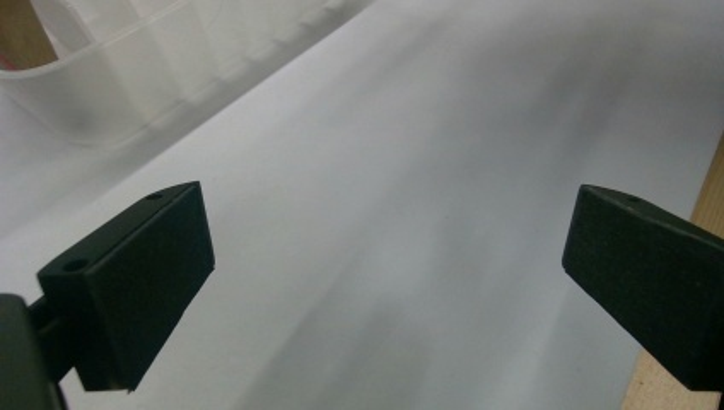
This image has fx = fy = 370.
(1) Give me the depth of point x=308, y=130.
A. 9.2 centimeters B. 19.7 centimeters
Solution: B
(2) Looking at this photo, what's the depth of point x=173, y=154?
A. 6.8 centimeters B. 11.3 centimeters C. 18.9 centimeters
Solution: C
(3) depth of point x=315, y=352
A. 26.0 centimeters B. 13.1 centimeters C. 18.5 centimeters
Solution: B
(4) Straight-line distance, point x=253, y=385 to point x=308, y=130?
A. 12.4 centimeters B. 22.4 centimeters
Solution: A
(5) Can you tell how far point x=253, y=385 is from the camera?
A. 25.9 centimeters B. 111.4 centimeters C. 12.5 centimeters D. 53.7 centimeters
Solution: C
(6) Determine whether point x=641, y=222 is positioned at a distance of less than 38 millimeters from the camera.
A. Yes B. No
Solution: B
